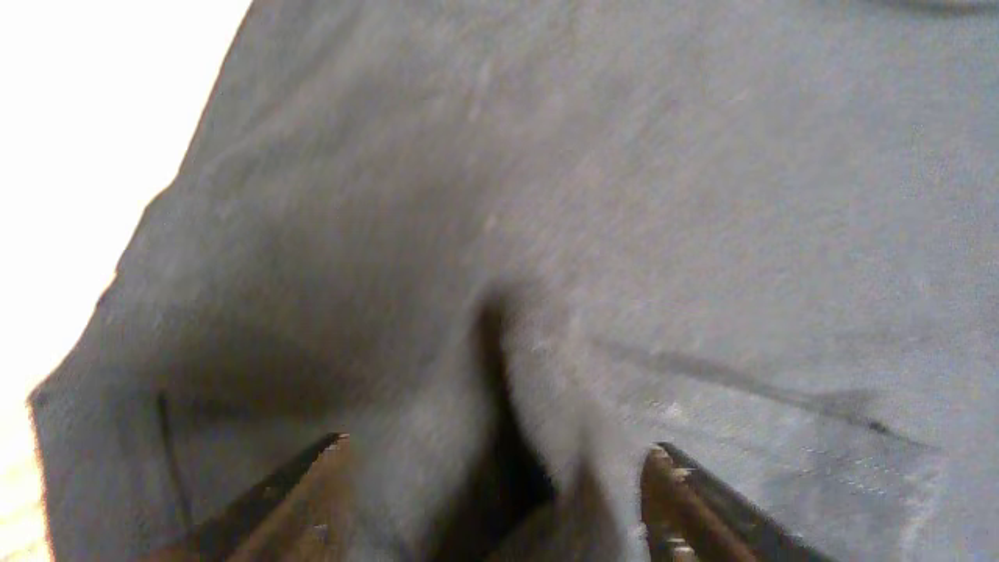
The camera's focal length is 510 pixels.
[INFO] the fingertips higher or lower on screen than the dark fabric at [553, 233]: lower
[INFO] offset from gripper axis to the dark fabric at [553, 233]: 16 mm to the right and 19 mm up
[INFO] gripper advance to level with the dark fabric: 71 mm
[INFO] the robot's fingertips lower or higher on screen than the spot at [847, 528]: higher
